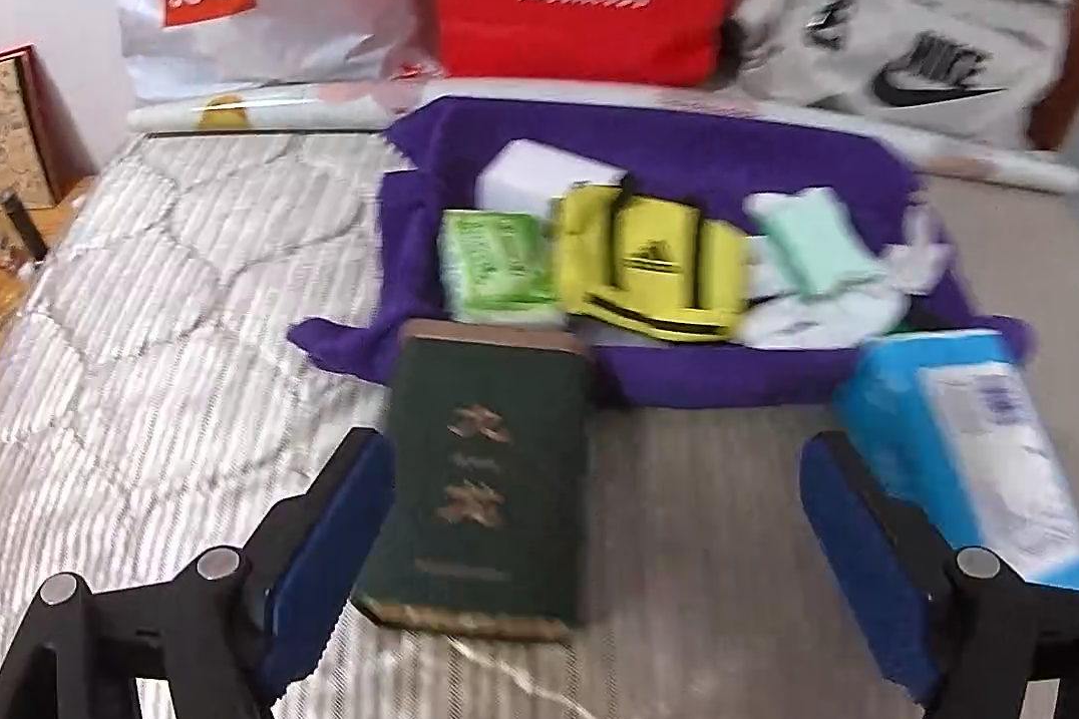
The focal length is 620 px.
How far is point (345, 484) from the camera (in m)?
0.090
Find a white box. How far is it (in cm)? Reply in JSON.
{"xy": [528, 177], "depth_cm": 36.0}
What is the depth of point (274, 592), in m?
0.065
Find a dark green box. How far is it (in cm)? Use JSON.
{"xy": [477, 498], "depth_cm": 20.1}
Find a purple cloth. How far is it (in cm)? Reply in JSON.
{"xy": [708, 368], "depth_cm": 28.8}
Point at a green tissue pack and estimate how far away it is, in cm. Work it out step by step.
Location: (498, 260)
Endpoints: (440, 265), (551, 269)
Size in the image = √((551 - 440)² + (269 - 265)²) = 111 px
Physical size ≈ 5.7 cm
Depth = focal length · physical size / size in the image = 620 · 5.7 / 111 = 31.8 cm
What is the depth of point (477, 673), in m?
0.209
